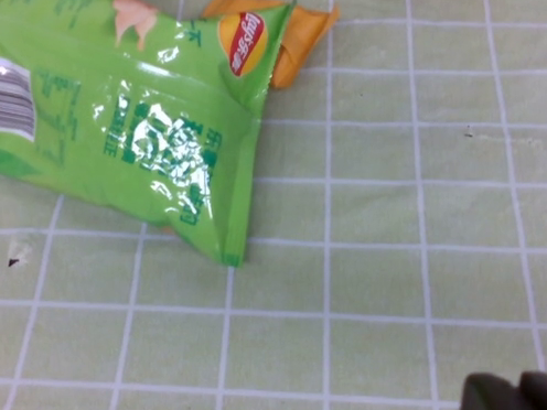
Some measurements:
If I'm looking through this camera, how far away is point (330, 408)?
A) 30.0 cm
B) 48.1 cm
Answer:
A
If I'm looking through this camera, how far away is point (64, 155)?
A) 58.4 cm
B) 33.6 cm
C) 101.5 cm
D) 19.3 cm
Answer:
B
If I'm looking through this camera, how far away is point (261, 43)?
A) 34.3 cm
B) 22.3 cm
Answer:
A
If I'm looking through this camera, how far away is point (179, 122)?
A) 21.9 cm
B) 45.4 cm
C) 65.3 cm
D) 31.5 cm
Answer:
D
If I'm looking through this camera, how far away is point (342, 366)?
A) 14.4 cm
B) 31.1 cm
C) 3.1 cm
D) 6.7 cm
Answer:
B
